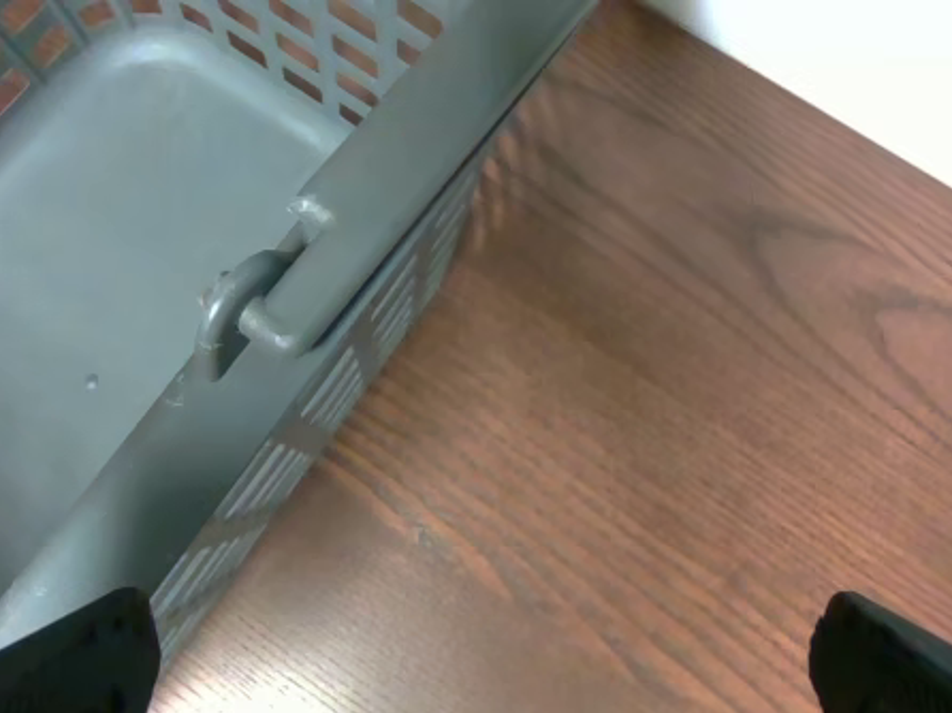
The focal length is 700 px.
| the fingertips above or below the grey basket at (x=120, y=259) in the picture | Below |
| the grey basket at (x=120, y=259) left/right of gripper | Left |
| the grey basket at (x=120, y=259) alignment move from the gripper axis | 20 cm to the left, then 3 cm down |
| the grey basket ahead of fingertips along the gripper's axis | 30 cm |
